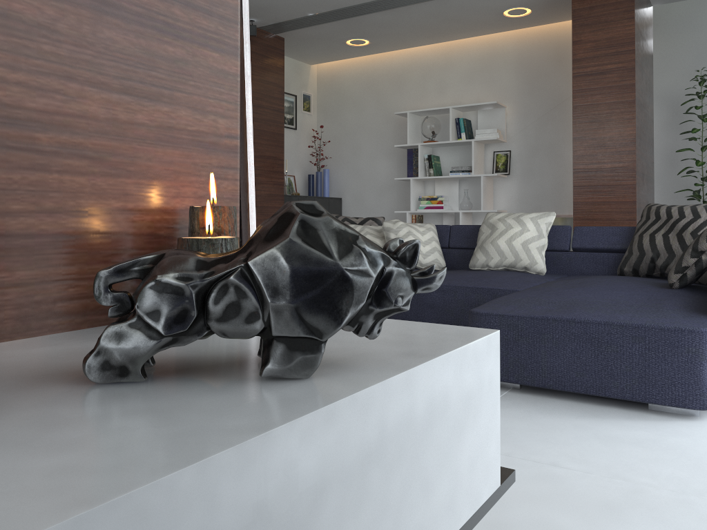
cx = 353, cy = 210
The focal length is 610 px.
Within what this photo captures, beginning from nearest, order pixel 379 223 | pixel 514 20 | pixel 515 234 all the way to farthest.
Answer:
pixel 515 234
pixel 379 223
pixel 514 20

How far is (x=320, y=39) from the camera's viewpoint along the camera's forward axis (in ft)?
21.1

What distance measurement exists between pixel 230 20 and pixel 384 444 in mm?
706

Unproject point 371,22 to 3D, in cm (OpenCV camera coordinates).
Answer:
(17, -182, 588)

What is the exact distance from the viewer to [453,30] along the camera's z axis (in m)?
6.11

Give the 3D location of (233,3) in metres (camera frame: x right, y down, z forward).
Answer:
(-0.19, -0.33, 0.96)

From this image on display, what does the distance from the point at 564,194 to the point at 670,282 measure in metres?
3.28

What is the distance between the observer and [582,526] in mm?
1267

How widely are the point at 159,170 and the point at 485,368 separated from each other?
0.50m

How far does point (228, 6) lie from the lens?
0.95 m

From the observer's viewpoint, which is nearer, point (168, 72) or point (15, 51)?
point (15, 51)

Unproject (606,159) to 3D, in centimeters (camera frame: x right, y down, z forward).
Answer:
(193, -39, 464)

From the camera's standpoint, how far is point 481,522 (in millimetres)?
1287

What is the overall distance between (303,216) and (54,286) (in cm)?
37

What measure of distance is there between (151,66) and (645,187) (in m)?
4.87

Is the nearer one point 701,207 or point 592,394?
point 592,394

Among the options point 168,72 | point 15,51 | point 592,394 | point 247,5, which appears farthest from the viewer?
point 592,394

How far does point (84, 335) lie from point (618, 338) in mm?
1833

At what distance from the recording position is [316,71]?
7.59 metres

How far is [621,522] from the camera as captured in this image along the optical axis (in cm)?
129

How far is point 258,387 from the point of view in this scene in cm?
48

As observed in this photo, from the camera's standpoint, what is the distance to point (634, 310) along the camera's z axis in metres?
2.23

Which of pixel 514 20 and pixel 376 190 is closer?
pixel 514 20
